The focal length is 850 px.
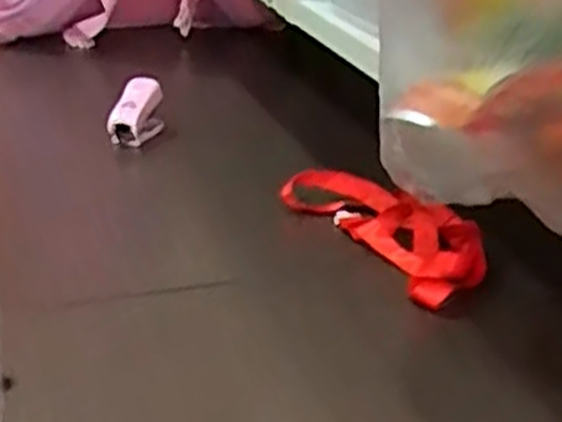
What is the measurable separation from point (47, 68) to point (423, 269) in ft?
1.992

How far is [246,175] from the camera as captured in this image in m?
0.795

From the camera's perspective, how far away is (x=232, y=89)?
2.846ft

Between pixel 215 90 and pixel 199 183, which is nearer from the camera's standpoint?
pixel 199 183

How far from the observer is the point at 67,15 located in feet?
3.065

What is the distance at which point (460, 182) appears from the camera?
0.875 feet

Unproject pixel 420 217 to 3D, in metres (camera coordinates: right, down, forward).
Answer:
(0.088, 0.004, 0.533)

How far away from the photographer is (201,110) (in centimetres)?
78.2

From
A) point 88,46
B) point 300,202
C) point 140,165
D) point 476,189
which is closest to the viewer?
point 476,189

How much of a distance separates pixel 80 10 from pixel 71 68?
0.210ft

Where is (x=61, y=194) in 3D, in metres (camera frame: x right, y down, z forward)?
(-0.176, -0.013, 0.700)

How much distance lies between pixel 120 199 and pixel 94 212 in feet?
0.077

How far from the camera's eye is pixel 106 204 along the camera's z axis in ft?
2.333

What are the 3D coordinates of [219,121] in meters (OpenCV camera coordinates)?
(-0.057, -0.083, 0.798)

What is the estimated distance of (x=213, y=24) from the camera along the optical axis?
1.016 m

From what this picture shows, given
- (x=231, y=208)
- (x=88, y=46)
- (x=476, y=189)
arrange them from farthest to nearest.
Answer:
1. (x=88, y=46)
2. (x=231, y=208)
3. (x=476, y=189)

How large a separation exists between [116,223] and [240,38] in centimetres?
35.9

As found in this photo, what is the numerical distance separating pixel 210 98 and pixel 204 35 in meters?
0.225

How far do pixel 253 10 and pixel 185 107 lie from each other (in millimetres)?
321

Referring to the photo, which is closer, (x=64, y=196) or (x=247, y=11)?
(x=64, y=196)

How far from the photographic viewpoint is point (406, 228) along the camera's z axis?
0.536m

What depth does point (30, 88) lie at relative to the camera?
3.202ft

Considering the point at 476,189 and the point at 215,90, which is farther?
the point at 215,90
